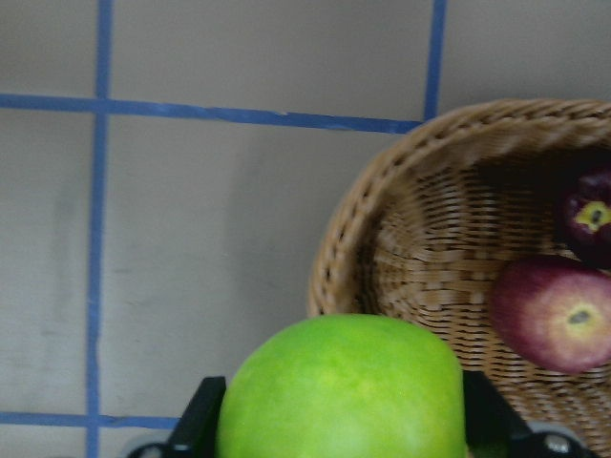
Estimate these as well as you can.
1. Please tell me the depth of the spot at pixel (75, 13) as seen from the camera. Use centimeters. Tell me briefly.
The estimated depth of the spot at pixel (75, 13) from the camera is 30.5cm.
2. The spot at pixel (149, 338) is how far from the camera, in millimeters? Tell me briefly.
In this image, the depth of the spot at pixel (149, 338) is roughly 334mm.
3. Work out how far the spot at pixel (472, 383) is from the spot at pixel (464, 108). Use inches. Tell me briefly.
The distance from the spot at pixel (472, 383) to the spot at pixel (464, 108) is 6.9in.
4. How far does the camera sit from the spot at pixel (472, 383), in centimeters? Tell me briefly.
The z-distance from the camera to the spot at pixel (472, 383) is 13.9cm.
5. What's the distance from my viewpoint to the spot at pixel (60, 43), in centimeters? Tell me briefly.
In camera coordinates, the spot at pixel (60, 43) has a depth of 30.7cm.
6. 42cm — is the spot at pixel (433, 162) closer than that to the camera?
yep
